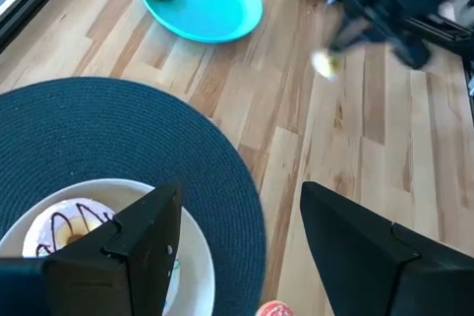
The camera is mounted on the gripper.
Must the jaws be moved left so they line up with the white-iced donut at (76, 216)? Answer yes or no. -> yes
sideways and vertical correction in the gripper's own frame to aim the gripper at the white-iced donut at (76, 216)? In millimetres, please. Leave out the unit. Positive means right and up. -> (-146, -112)
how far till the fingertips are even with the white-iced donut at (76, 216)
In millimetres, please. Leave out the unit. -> 161
